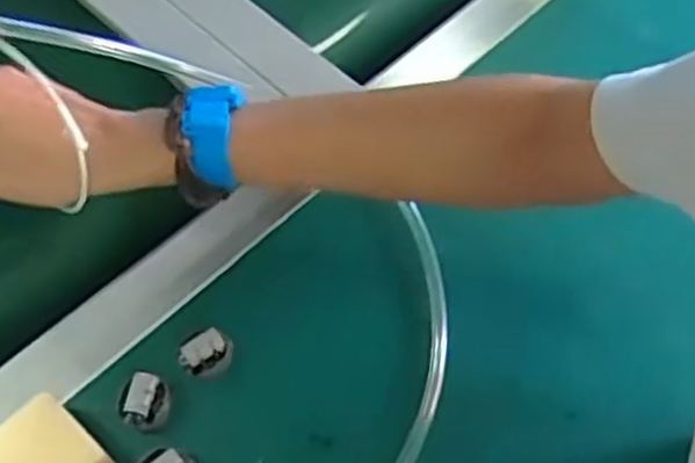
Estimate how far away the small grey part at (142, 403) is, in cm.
45.6
